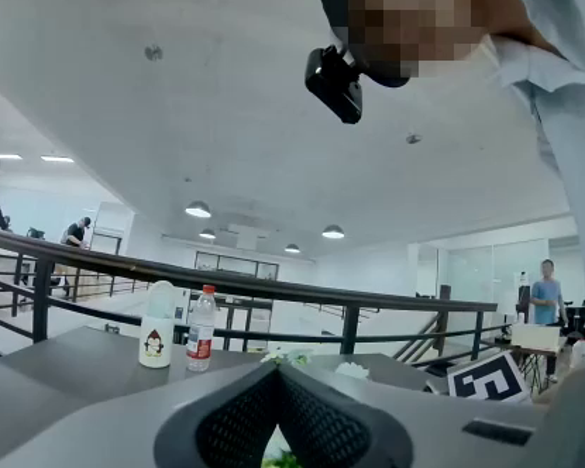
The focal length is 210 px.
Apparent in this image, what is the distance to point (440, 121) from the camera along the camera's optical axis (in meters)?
2.71

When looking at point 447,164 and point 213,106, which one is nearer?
point 213,106

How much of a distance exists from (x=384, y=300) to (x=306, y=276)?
629.4 cm

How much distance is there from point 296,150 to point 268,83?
1495 mm

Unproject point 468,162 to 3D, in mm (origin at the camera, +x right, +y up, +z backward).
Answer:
(3085, 1307, -3093)

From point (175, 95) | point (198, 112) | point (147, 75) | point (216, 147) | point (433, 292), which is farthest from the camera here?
point (433, 292)

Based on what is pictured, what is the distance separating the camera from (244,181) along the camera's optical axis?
17.279 ft

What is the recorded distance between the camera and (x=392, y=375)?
24.84 inches

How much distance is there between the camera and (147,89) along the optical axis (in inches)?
100.64

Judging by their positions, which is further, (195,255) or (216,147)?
(195,255)

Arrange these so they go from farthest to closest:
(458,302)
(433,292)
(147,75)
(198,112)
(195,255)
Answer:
1. (195,255)
2. (433,292)
3. (198,112)
4. (147,75)
5. (458,302)

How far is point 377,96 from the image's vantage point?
8.542 feet

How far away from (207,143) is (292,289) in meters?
4.07

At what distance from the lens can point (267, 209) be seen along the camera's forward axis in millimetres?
6634

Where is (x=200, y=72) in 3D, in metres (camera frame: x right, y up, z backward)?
(-1.230, 2.270, -2.450)

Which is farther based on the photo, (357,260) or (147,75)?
(357,260)

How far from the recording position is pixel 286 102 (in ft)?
9.72

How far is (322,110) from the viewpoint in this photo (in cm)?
304.5

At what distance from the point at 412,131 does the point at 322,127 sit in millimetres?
1465

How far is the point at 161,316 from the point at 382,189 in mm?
5185

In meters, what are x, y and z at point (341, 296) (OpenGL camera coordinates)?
(0.229, -0.286, -0.935)

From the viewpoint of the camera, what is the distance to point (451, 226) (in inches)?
133.32

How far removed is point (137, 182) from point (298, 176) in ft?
11.46
